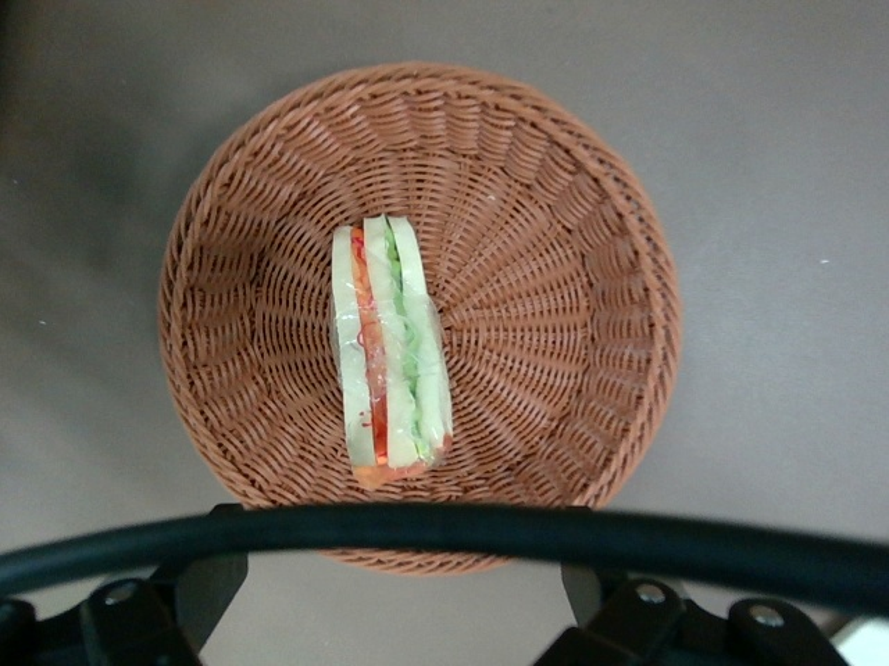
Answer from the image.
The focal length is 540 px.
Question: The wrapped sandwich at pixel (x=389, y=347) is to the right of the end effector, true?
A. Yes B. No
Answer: B. No

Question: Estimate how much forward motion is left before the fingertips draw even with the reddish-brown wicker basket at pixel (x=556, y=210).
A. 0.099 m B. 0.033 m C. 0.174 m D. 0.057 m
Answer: C. 0.174 m

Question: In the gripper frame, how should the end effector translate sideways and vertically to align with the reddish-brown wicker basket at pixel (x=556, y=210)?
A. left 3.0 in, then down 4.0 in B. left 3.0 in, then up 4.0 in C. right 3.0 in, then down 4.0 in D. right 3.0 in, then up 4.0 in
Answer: D. right 3.0 in, then up 4.0 in

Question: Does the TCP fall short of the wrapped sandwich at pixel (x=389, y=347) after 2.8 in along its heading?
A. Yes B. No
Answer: A. Yes

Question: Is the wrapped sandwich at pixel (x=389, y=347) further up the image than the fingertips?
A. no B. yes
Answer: B. yes

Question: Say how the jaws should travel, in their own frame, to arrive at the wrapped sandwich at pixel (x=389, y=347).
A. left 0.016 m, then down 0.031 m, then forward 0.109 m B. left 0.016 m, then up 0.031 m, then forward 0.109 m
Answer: B. left 0.016 m, then up 0.031 m, then forward 0.109 m

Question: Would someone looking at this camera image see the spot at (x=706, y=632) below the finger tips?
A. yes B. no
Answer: A. yes

